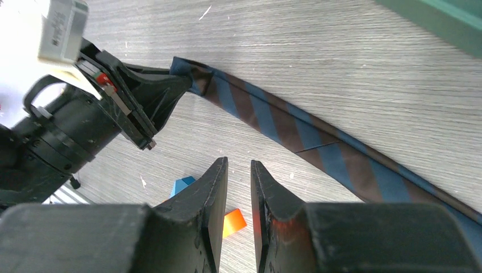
The distance separating the fabric at (x=380, y=181) from the fingertips is 146 mm.
The lateral move that lines the hand up with the green divided tray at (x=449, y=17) is 116 mm right.
To be level with the green divided tray, the gripper must still advance 54 mm.
